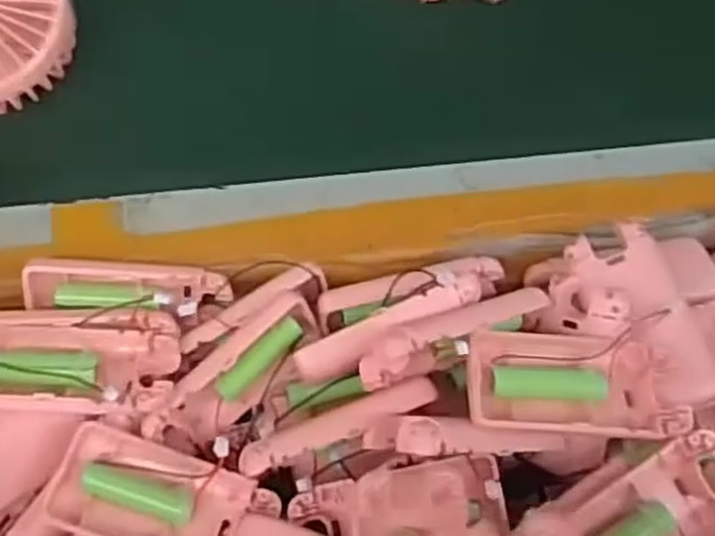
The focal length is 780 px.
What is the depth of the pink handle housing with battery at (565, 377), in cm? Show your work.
Opposite edges: (468, 394), (691, 407)
Actual span ~ 9.8 cm
Span in the image = sqrt((691 - 468)**2 + (407 - 394)**2) = 223 px
Depth = focal length * actual span / span in the image = 780 * 9.8 / 223 = 34.3 cm
